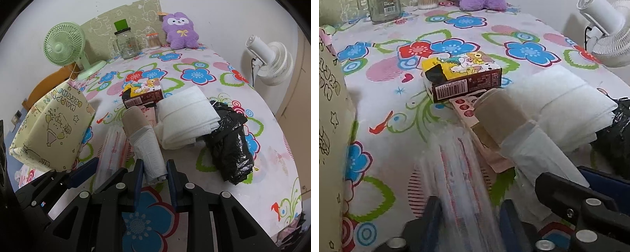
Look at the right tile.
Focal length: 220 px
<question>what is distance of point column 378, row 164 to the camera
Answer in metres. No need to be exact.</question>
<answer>approximately 0.15 m</answer>
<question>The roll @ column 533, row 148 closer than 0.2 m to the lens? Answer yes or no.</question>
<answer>yes</answer>
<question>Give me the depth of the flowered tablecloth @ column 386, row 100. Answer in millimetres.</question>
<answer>approximately 208 mm</answer>
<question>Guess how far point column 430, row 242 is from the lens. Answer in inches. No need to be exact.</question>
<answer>approximately 3 in</answer>
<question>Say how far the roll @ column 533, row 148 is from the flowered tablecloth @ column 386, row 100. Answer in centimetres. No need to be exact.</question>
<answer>approximately 16 cm</answer>
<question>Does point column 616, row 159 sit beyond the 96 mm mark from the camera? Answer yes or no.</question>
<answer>yes</answer>
